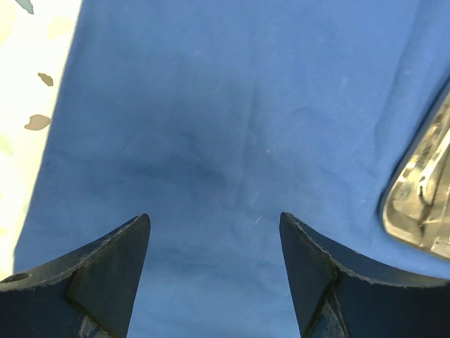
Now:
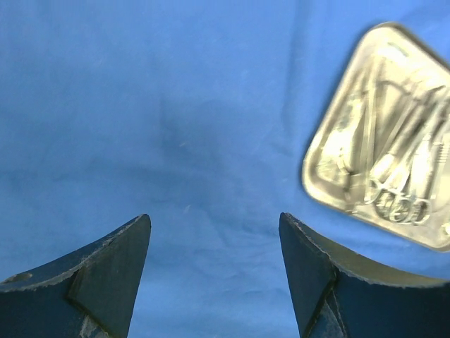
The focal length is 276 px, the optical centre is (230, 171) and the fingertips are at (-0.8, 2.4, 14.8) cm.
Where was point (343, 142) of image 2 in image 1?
[425, 173]
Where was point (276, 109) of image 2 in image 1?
[370, 124]
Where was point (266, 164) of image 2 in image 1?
[348, 183]
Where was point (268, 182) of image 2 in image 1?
[345, 204]
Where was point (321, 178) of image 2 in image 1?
[398, 209]
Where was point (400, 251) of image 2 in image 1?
out of view
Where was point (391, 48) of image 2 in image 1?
out of view
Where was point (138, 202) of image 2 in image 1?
[210, 208]
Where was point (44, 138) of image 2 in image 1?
[127, 128]
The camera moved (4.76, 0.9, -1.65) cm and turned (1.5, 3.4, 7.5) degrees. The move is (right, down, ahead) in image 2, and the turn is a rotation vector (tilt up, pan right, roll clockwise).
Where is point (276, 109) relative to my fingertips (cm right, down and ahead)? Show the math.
In image 1: (370, 124)
Lens distortion: small
Corrected for the turn = (370, 124) rotated by (-1.5, -3.4, -7.5) degrees = (343, 116)
Shift in x = 343 − 276 = 67 px
Pixels from centre = 343 − 230 = 113 px
Depth = (focal length × move right − pixels from centre × move ahead) / shift = (276 × 4.76 − 113 × (-1.65)) / 67 = (1313.76 − (-186.45)) / 67 = 1500.21 / 67 = 22.4 cm
Right of the camera = (x − centre x) × depth / focal length = (276 − 230) × 22.4 / 276 = 3.7 cm
Down from the camera = (y − centre y) × depth / focal length = (109 − 171) × 22.4 / 276 = -5.0 cm
Offset = (right, down, depth) − fingertips = (3.7, -5.0, 22.4) − (-0.8, 2.4, 14.8) = (4.5, -7.4, 7.6) cm
Between the fingers? no
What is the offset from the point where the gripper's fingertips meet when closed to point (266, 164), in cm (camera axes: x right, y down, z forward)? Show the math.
In image 1: (348, 183)
Lens distortion: small
Corrected for the turn = (348, 183) rotated by (-1.5, -3.4, -7.5) degrees = (330, 176)
Shift in x = 330 − 266 = 64 px
Pixels from centre = 330 − 230 = 100 px
Depth = (focal length × move right − pixels from centre × move ahead) / shift = (276 × 4.76 − 100 × (-1.65)) / 64 = (1313.76 − (-165)) / 64 = 1478.76 / 64 = 23.1 cm
Right of the camera = (x − centre x) × depth / focal length = (266 − 230) × 23.1 / 276 = 3.0 cm
Down from the camera = (y − centre y) × depth / focal length = (164 − 171) × 23.1 / 276 = -0.6 cm
Offset = (right, down, depth) − fingertips = (3.0, -0.6, 23.1) − (-0.8, 2.4, 14.8) = (3.8, -3.0, 8.3) cm
Between the fingers? no
